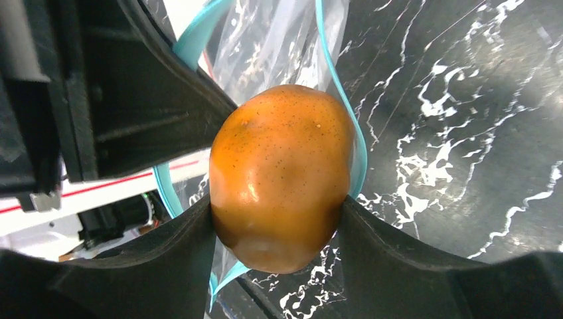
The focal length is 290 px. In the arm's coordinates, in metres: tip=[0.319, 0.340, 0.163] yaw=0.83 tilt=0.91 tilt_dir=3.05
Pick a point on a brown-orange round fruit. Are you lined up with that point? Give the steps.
Brown-orange round fruit: at (282, 173)
Going straight down, the gripper lands at: (377, 158)
Error right in the image ~ 0.022 m (as if seen from straight overhead; perspective puts the point's pixel left of the landing spot)
Error up in the image ~ 0.022 m (as if seen from straight overhead; perspective puts the point's pixel below the landing spot)
Image right, in the arm's axes = (cos(yaw), sin(yaw)) = (cos(0.83), sin(0.83)) = (0.675, 0.738)
Image up, in the arm's axes = (-sin(yaw), cos(yaw)) = (-0.738, 0.675)
Move = error right * image right + error up * image up = 0.022 * (0.675, 0.738) + 0.022 * (-0.738, 0.675) = (-0.001, 0.031) m
Goal = tip + move = (0.319, 0.340) + (-0.001, 0.031) = (0.318, 0.371) m
Length of the move = sqrt((-0.001)**2 + 0.031**2) = 0.031 m
Lined up (within 0.02 m)? 0.031 >= 0.02, so no
